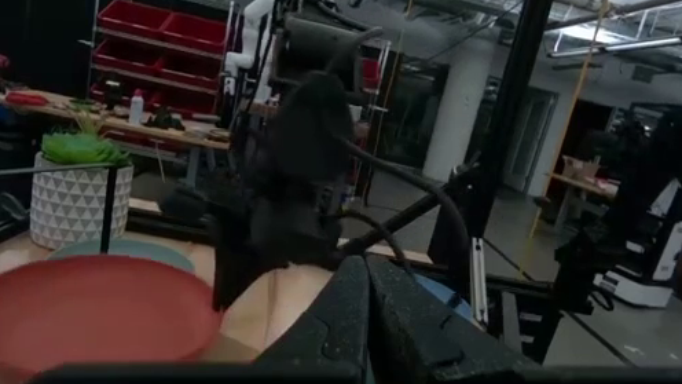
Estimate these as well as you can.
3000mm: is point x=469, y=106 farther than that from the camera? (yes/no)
yes
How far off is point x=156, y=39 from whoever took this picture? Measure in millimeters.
4020
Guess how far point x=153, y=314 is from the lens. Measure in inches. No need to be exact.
16
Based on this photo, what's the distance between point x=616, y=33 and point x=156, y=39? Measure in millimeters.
4640
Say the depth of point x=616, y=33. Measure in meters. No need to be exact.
4.75
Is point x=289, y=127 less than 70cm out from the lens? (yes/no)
yes
